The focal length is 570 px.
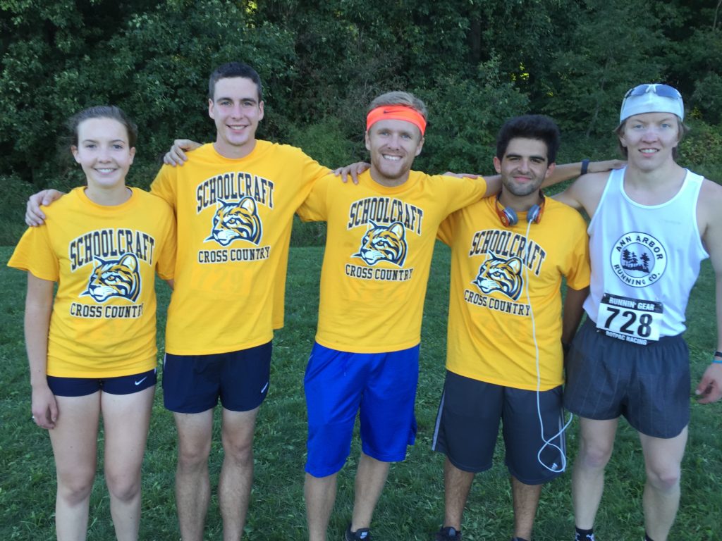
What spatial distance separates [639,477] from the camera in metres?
4.06

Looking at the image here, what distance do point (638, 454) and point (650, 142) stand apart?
8.57ft

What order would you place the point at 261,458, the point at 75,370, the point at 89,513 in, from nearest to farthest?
the point at 75,370
the point at 89,513
the point at 261,458

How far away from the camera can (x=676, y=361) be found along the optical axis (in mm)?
3006

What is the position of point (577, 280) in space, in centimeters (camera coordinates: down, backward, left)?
(6, -320, -121)

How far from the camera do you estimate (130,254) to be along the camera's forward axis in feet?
9.22

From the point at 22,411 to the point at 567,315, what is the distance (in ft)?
14.5

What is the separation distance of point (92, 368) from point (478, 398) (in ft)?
6.62

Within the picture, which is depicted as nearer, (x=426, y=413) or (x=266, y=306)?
(x=266, y=306)

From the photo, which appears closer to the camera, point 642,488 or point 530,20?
point 642,488

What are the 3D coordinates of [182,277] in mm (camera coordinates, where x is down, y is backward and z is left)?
(36, -3049, 946)

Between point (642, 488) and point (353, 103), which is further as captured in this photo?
point (353, 103)

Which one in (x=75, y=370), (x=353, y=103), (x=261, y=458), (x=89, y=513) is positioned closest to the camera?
(x=75, y=370)

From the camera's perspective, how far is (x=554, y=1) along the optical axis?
19234 millimetres

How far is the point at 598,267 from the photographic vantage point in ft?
10.1

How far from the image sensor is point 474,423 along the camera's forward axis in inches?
127

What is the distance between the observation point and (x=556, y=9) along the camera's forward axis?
20.3 m

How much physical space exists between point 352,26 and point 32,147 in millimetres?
10131

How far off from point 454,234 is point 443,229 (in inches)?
3.9

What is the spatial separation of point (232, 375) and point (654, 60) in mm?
20931

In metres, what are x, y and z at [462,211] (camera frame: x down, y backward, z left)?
(-0.34, -3.35, -0.59)

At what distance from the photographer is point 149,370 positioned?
9.62 ft

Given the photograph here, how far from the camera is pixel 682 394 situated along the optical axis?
302 centimetres
